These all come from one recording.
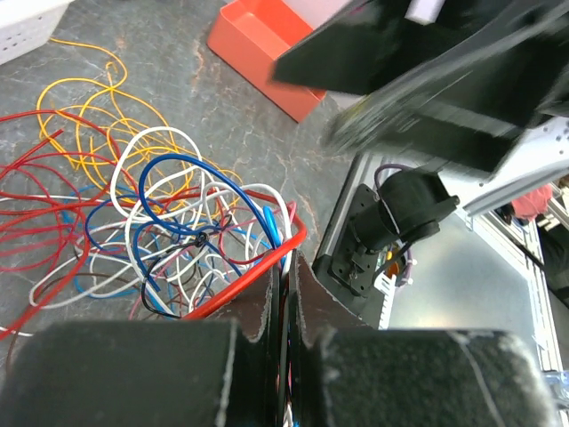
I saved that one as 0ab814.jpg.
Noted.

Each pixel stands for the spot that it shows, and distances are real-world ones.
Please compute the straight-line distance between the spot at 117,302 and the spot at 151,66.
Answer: It's about 314 mm.
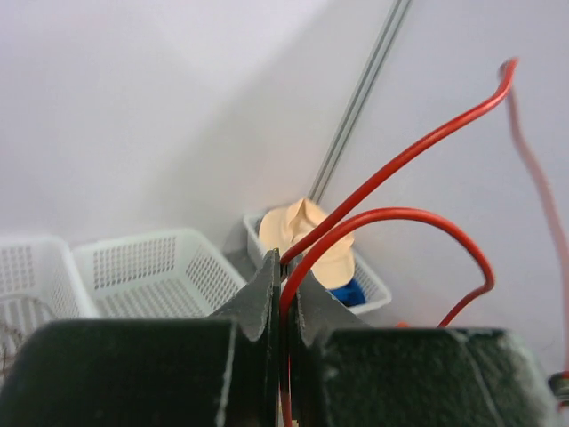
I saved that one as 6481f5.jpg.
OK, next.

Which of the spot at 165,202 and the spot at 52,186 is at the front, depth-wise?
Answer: Should be the spot at 52,186.
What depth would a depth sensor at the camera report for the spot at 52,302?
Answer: 584 mm from the camera.
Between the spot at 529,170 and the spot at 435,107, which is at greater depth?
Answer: The spot at 435,107 is further away.
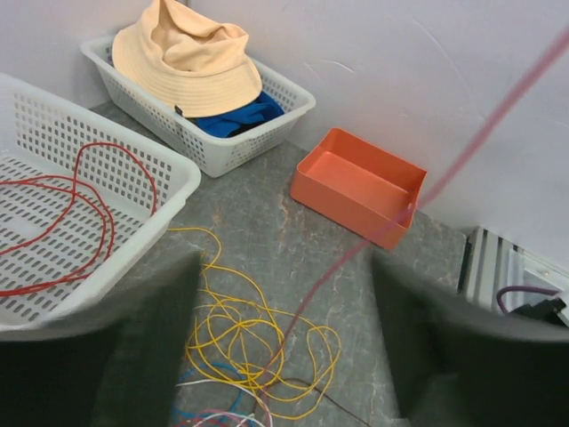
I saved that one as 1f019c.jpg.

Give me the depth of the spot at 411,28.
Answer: About 542 mm from the camera.
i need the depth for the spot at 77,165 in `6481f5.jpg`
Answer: Maybe 564 mm.
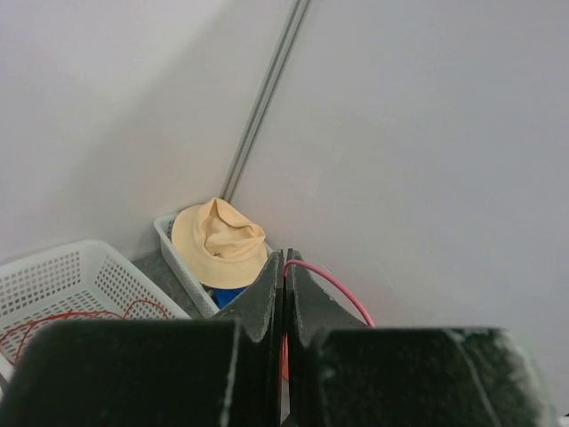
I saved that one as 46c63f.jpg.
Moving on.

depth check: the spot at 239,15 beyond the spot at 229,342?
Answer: Yes
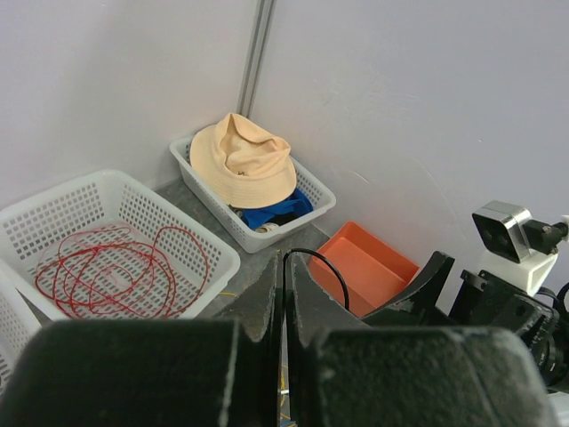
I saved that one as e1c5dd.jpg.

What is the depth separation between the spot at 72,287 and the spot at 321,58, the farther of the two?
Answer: About 152 mm.
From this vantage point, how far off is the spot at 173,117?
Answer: The camera is 768 mm from the spot at 173,117.
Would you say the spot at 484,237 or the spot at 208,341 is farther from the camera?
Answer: That's the spot at 484,237.
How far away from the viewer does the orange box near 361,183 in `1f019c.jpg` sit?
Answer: Approximately 664 mm.
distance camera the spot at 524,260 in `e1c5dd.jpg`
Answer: 262 mm.
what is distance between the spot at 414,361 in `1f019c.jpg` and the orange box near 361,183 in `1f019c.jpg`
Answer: 584 mm or so.
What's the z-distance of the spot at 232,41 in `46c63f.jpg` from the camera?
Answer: It's roughly 714 mm from the lens.
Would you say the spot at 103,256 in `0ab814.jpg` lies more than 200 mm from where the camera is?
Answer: Yes
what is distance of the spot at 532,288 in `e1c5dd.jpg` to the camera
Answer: Roughly 259 mm from the viewpoint.
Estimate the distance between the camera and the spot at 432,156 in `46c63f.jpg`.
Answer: Approximately 689 mm.
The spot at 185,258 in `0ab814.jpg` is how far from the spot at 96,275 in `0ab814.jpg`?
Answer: Just about 83 mm.
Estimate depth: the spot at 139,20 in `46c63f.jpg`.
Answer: 555 mm or so.
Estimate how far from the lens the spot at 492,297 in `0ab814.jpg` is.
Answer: The camera is 682 mm from the spot at 492,297 in `0ab814.jpg`.
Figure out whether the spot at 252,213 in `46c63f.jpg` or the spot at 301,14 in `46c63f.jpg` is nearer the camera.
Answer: The spot at 301,14 in `46c63f.jpg` is the nearer one.
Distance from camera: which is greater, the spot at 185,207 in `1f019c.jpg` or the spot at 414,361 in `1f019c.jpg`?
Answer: I'd go with the spot at 185,207 in `1f019c.jpg`.
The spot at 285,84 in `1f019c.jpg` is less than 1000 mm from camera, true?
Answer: Yes
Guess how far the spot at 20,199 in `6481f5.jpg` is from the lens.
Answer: That's 543 mm.
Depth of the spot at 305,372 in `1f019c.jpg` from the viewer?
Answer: Depth: 393 mm.
